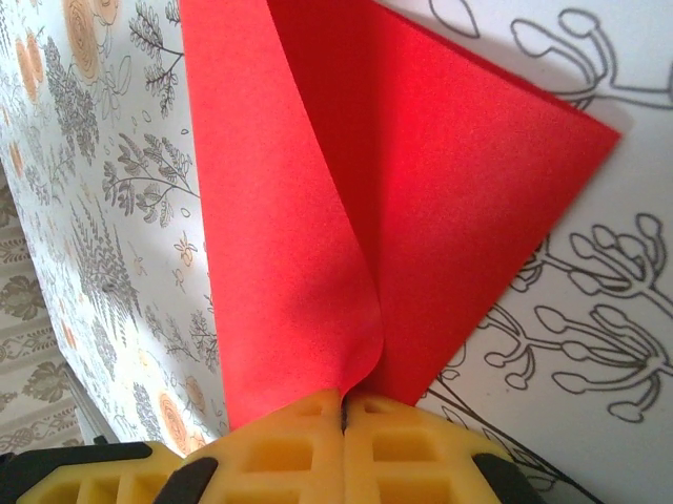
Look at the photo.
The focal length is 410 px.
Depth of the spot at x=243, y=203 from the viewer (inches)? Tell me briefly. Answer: Around 3.8 inches.
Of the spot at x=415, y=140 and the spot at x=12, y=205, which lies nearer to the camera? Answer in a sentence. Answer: The spot at x=415, y=140 is the nearer one.
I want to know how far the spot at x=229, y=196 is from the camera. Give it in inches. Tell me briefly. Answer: About 3.9 inches from the camera.
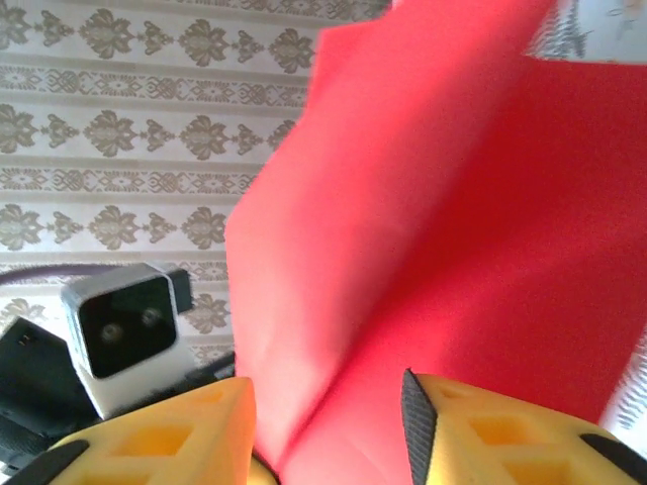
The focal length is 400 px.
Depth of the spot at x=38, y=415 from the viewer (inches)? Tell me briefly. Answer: Around 8.4 inches.
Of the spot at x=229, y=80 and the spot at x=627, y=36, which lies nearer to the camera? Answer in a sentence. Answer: The spot at x=627, y=36 is the nearer one.
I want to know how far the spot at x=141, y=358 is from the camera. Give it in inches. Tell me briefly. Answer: About 7.5 inches from the camera.
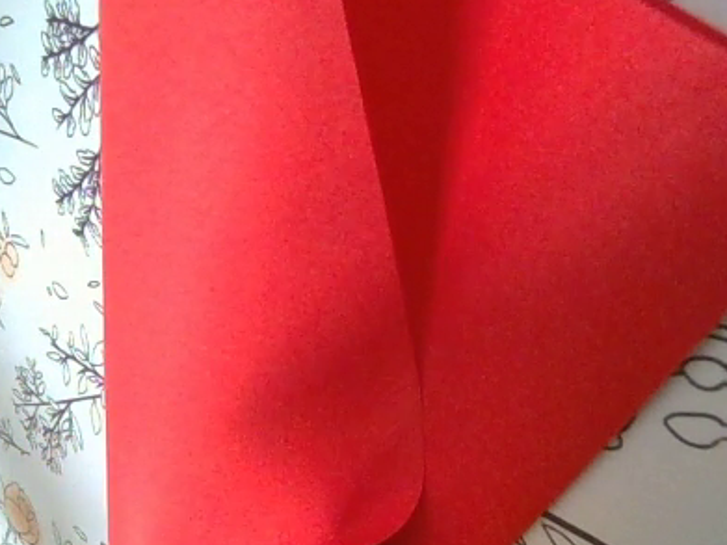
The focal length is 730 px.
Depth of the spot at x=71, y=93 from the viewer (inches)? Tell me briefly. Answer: Around 4.3 inches.
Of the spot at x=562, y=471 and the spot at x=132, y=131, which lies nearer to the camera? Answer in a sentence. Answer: The spot at x=562, y=471 is the nearer one.
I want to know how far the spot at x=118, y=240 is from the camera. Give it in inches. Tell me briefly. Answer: About 4.2 inches from the camera.
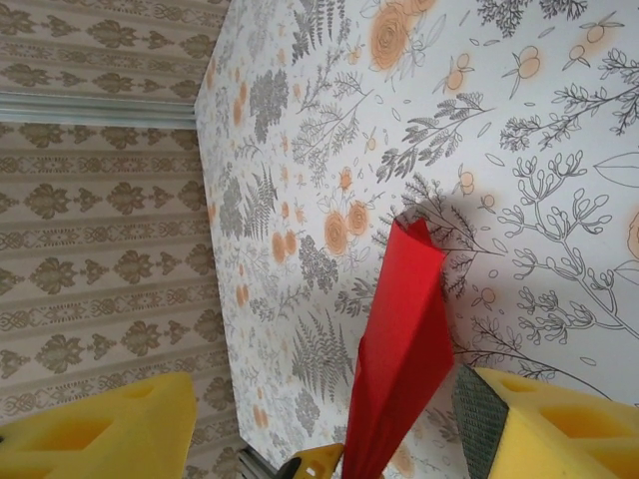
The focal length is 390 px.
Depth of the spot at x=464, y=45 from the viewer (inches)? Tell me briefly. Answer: Around 8.8 inches.
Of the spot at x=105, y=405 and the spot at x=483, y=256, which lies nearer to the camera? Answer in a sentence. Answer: The spot at x=105, y=405 is the nearer one.
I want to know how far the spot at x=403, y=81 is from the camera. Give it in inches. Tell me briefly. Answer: About 10.7 inches from the camera.
